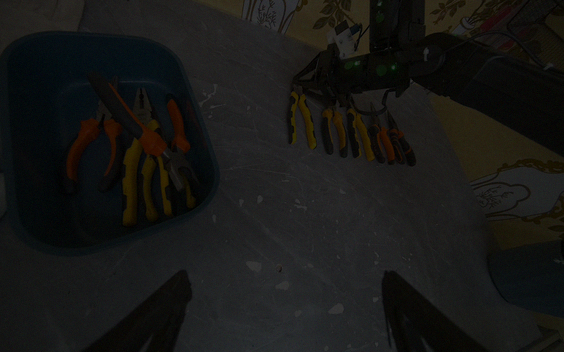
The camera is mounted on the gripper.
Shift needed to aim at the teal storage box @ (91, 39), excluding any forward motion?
23.7 centimeters to the left, 11.3 centimeters up

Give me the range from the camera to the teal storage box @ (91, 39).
24.1 centimeters

